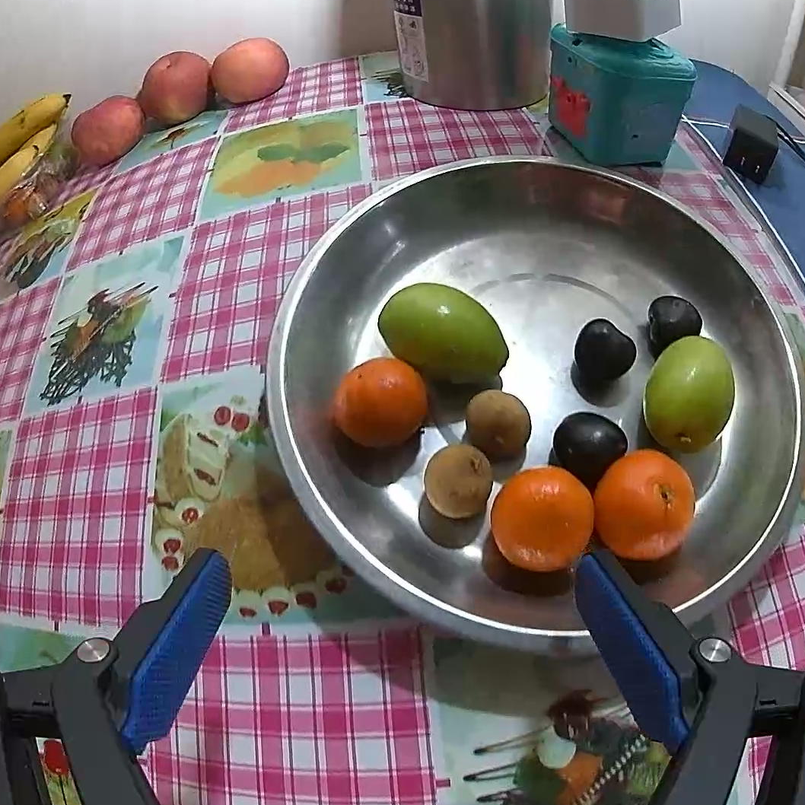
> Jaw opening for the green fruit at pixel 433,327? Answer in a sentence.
Measured across, the green fruit at pixel 433,327 comes to 3.6 centimetres.
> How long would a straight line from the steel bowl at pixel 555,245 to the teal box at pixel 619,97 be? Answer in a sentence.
The segment joining the steel bowl at pixel 555,245 and the teal box at pixel 619,97 has a length of 11.1 centimetres.
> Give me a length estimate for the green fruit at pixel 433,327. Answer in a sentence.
A ruler laid along the green fruit at pixel 433,327 would read about 5.3 centimetres.
